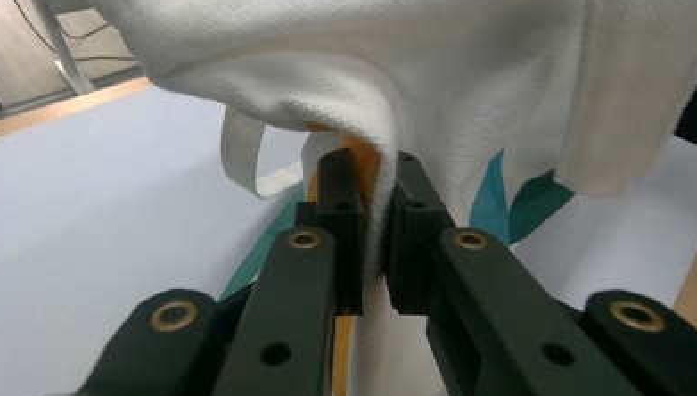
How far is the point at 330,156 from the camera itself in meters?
0.113

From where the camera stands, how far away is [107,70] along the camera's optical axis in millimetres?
1637

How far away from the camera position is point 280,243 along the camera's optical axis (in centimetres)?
7.6

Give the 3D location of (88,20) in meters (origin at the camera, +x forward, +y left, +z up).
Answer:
(1.938, 1.348, 0.919)

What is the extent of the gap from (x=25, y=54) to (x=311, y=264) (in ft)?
7.166

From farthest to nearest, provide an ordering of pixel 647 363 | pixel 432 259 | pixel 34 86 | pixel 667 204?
pixel 34 86 → pixel 667 204 → pixel 432 259 → pixel 647 363

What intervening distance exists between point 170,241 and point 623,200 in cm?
41.8

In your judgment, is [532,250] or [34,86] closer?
[532,250]

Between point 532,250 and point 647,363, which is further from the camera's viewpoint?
point 532,250

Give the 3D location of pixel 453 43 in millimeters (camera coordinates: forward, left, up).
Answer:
(106, -29, 42)

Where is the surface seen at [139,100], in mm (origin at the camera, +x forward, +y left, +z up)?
(416, 230, 107)

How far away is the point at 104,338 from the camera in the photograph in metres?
0.237

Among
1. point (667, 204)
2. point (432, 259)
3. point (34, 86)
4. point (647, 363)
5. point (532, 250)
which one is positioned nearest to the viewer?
point (647, 363)

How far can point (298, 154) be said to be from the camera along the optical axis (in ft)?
1.255

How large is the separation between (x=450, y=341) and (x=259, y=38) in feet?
0.251

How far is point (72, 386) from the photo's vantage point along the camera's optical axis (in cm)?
21.7

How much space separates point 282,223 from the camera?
0.996 ft

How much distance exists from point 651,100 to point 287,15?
0.308 ft

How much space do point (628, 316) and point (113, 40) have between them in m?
2.265

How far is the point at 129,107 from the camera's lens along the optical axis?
15.91 inches

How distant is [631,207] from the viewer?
0.379m

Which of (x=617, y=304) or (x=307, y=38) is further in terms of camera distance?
(x=307, y=38)

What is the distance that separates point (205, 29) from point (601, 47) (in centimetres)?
9.2
